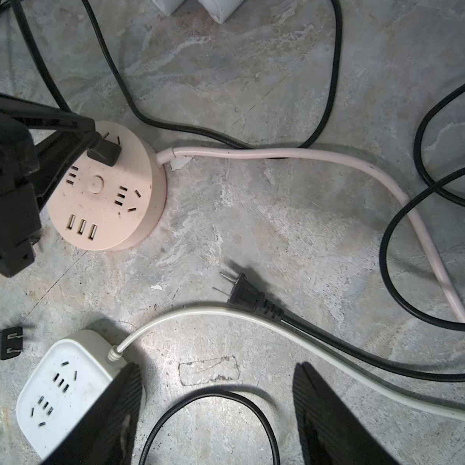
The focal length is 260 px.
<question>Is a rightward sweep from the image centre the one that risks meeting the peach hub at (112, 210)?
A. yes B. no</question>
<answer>B. no</answer>
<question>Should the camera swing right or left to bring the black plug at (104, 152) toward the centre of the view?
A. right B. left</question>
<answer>B. left</answer>
